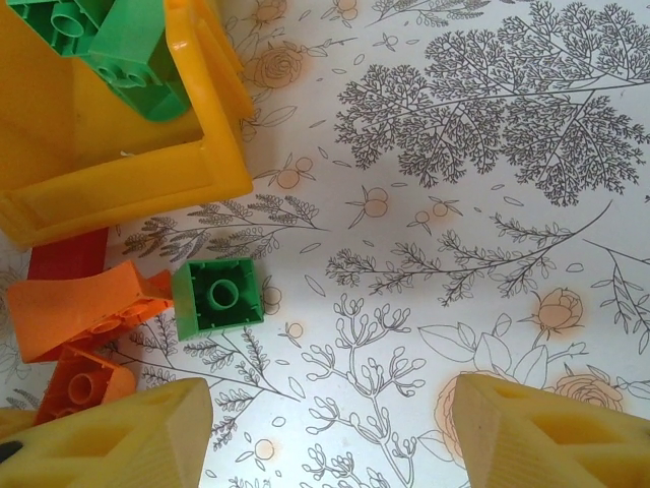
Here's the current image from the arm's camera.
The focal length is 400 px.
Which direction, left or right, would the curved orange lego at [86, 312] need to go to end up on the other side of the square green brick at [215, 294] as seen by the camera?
right
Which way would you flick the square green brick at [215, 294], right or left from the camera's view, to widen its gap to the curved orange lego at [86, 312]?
right
